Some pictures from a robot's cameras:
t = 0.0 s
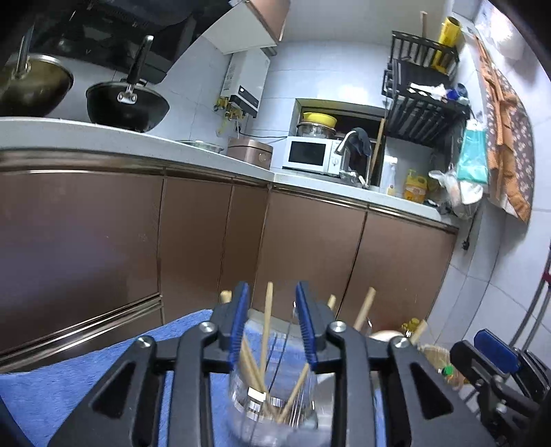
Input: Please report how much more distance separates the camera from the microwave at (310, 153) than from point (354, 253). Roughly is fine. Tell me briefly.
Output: Looks like 0.53 m.
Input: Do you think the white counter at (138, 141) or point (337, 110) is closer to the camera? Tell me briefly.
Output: The white counter at (138, 141), by the look of it.
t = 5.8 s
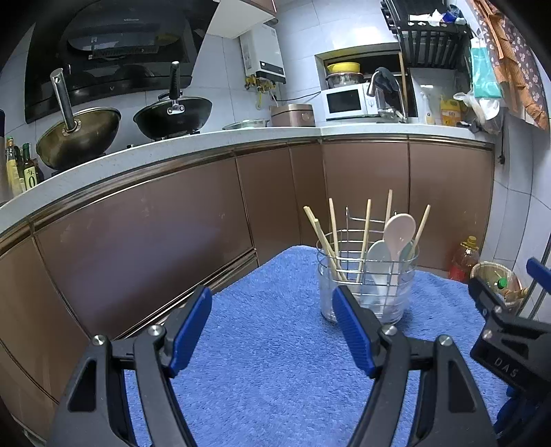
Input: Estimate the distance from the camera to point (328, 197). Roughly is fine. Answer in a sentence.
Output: Point (328, 197) sits about 1.12 m away.
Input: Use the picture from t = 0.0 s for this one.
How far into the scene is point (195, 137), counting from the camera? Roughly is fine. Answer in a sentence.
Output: Point (195, 137) sits about 1.14 m away.
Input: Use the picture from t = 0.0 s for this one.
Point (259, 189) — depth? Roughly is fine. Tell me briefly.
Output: Roughly 0.88 m from the viewpoint.
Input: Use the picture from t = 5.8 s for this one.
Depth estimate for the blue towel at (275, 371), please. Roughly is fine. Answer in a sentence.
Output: Its depth is about 0.25 m.
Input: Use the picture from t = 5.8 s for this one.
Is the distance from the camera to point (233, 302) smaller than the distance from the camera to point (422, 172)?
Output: yes
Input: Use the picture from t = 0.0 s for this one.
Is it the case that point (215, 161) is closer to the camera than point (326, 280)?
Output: yes
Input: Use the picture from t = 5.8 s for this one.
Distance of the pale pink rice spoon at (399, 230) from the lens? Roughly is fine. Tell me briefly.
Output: Around 0.24 m.
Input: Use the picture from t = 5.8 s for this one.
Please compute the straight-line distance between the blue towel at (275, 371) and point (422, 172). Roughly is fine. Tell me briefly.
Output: 0.96 m or so.
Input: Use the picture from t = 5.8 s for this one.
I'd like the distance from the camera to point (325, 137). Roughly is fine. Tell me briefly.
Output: Around 0.98 m.
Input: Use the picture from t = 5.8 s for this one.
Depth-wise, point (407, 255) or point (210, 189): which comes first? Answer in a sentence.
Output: Point (407, 255) is the nearer one.
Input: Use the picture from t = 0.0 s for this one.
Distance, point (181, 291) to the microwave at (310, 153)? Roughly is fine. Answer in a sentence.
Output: I'd say 1.22 m.
